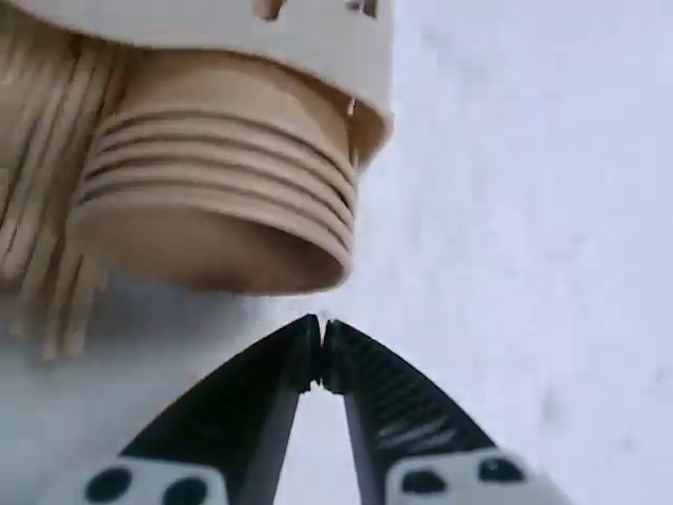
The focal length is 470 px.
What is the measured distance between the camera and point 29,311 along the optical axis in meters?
0.149

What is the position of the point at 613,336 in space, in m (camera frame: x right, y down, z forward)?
(0.122, 0.038, 0.217)

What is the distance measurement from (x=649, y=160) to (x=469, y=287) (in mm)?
126

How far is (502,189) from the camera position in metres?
0.216

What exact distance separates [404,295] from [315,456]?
69 millimetres

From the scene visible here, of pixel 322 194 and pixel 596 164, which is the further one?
pixel 596 164

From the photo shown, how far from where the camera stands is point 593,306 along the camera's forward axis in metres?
0.218

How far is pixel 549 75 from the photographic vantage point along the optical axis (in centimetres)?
23.9

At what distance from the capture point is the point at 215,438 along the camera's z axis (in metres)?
0.086

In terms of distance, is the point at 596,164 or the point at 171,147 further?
the point at 596,164

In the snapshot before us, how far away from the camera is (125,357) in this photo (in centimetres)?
15.8

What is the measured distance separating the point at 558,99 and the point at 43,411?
252mm

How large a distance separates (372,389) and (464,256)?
0.375ft

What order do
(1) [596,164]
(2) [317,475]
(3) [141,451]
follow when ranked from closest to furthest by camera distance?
(3) [141,451] → (2) [317,475] → (1) [596,164]

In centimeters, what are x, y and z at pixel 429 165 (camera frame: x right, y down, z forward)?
(3.7, -3.8, 20.9)

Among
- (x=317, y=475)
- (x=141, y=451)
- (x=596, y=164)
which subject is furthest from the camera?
(x=596, y=164)

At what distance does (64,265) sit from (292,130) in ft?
0.283

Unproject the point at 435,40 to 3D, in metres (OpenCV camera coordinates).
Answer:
(0.043, -0.101, 0.226)

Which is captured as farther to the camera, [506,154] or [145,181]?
[506,154]

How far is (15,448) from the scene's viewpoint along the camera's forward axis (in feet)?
0.473

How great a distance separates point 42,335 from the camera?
0.499ft

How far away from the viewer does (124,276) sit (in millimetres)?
163

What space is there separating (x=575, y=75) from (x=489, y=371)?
0.158 metres
